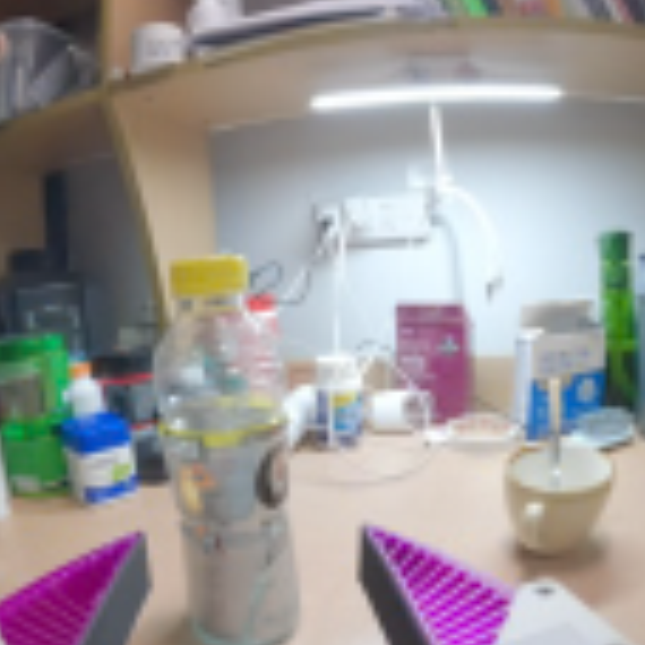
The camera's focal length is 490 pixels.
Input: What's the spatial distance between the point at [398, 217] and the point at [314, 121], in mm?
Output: Somewhere around 236 millimeters.
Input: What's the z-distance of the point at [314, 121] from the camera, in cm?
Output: It's 85.3 centimeters away.
